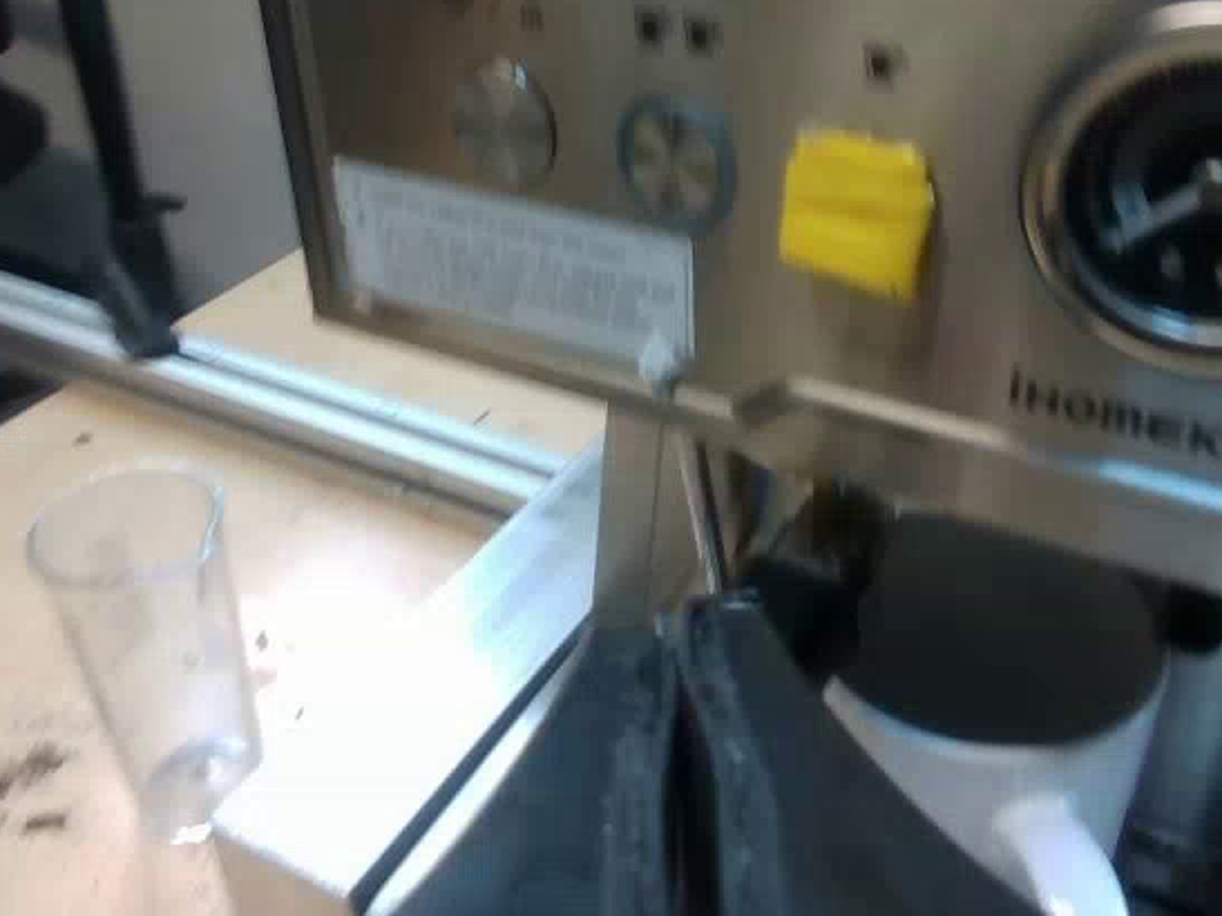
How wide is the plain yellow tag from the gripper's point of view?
0.021 meters

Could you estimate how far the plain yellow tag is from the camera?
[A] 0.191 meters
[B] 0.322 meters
[A] 0.191 meters

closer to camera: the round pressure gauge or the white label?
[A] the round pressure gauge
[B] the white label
[A] the round pressure gauge

